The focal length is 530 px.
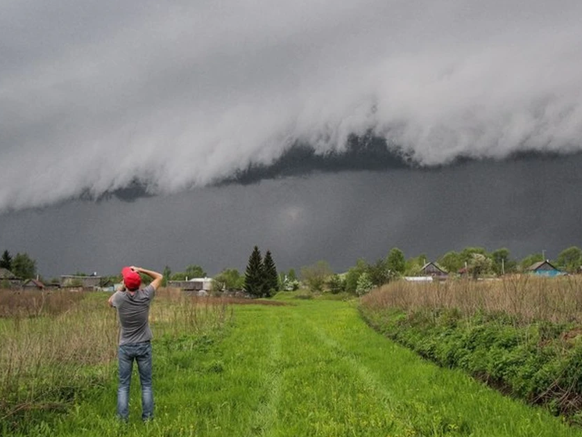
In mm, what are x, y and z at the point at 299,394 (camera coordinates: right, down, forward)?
(162, 3396, 10344)

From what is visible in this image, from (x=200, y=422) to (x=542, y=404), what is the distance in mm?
5804

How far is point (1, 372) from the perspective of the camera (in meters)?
9.38

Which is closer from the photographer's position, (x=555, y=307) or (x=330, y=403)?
(x=330, y=403)

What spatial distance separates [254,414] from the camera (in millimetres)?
9065

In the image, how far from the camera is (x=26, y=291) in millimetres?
30316

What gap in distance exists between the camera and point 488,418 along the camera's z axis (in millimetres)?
7998

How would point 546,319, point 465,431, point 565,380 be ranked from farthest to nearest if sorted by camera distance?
point 546,319
point 565,380
point 465,431

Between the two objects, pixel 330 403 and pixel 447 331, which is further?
pixel 447 331

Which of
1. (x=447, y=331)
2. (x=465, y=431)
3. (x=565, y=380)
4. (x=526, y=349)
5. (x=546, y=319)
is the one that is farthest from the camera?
(x=447, y=331)

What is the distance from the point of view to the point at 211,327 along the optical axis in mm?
24482

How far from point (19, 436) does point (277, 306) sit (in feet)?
173

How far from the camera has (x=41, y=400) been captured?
942cm

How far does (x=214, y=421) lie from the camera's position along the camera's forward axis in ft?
27.6

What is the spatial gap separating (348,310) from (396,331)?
2491 cm

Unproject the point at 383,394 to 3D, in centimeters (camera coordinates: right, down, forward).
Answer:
(176, 336, 1017)

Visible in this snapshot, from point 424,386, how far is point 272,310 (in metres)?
39.9

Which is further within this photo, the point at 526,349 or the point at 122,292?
the point at 526,349

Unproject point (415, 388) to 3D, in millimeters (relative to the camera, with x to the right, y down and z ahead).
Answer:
(2474, 3389, 10604)

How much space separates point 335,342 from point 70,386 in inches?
450

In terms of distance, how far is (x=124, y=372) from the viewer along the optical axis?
28.5 ft

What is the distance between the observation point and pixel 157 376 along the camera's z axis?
41.5 feet

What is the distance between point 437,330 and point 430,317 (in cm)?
299
